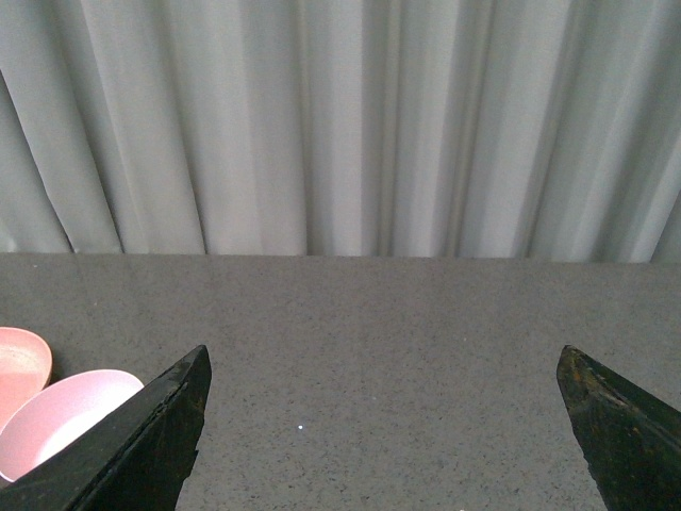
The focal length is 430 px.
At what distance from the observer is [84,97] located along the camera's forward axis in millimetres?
612

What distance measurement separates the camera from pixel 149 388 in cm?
8.1

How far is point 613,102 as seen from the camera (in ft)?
1.951

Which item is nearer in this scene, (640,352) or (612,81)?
(640,352)

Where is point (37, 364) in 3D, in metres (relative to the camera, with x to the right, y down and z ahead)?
(-0.353, 0.121, 0.489)

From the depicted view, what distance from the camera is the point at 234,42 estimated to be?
0.551m

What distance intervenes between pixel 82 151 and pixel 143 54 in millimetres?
189

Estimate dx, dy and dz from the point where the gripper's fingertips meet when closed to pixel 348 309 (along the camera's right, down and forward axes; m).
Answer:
(0.003, 0.046, 0.496)

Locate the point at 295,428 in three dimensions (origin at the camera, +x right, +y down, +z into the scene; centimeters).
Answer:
(-4.6, 16.8, 42.4)

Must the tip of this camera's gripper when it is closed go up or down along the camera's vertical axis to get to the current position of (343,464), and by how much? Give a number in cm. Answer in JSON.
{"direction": "down", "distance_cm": 16.6}

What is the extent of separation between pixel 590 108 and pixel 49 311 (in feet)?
2.745

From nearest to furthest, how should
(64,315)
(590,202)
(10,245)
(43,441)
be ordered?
1. (43,441)
2. (64,315)
3. (590,202)
4. (10,245)

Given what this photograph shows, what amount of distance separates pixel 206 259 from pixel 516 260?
0.527 m

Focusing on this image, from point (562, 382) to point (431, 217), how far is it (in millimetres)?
616

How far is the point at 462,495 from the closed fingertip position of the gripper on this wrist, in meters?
0.335

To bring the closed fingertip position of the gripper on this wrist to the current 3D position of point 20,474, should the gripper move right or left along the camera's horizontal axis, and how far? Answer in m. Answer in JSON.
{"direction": "left", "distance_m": 0.279}

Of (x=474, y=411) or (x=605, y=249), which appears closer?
(x=474, y=411)

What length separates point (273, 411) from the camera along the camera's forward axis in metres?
0.443

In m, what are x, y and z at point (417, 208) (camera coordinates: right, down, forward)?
(0.127, -0.087, 0.703)

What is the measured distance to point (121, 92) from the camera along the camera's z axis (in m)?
0.572

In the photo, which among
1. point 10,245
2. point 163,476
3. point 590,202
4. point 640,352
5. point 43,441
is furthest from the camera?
point 10,245

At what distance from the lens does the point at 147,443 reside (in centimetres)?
7.2

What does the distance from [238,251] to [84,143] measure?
0.286 meters

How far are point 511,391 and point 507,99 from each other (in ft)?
1.341

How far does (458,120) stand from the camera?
626 mm

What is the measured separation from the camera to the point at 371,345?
1.743 feet

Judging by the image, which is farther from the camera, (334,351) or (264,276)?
(264,276)
